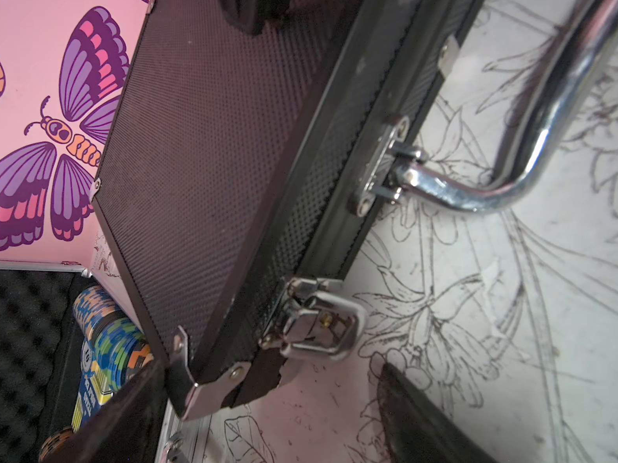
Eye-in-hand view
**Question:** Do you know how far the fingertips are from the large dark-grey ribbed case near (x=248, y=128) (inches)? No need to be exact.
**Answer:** 3

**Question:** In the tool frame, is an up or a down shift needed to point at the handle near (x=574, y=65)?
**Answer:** up

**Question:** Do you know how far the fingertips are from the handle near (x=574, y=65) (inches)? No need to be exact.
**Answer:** 5

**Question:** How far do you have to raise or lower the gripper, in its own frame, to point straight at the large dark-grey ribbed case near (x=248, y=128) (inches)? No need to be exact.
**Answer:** 3 up

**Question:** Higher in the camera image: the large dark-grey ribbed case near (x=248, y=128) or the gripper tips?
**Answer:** the large dark-grey ribbed case near (x=248, y=128)

